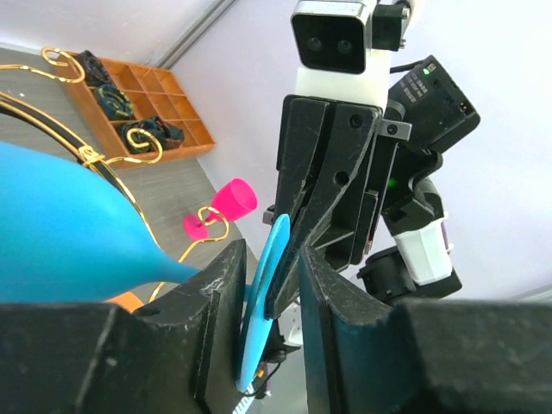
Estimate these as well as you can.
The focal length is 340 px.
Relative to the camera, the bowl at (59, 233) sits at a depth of 14.0 centimeters.
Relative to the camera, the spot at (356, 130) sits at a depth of 18.3 centimeters.
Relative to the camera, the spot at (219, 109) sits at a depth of 97.3 centimeters.
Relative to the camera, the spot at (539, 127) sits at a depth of 69.6 centimeters.
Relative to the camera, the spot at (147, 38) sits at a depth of 87.0 centimeters.
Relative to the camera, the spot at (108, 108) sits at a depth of 68.4 centimeters.
